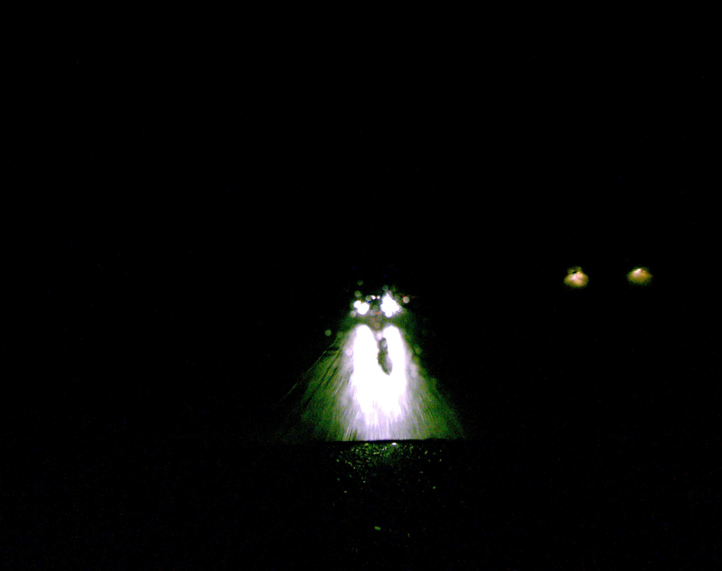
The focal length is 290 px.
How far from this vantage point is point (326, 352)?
8.60m

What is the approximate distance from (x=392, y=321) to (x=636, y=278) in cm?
7999

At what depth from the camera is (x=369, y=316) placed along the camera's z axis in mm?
15732

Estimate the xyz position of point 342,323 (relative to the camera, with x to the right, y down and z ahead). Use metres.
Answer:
(-1.09, 2.19, 16.70)

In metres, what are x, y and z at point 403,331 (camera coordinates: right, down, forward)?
(1.85, 1.99, 12.33)

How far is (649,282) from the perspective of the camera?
64.9 m

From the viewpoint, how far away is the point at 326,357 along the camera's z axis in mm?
7846

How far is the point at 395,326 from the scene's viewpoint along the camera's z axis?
14.5 m

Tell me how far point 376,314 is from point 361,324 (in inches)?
37.7

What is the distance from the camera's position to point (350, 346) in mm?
9338

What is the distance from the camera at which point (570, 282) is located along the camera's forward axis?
6629cm

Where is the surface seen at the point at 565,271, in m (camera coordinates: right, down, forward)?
(48.88, -3.36, 66.51)

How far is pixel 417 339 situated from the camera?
1024 cm

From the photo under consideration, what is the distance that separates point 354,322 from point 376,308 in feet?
4.94

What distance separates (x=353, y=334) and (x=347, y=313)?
13361 mm

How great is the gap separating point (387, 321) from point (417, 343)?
291 inches

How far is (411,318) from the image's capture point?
1809cm

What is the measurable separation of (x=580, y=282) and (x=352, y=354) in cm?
7854
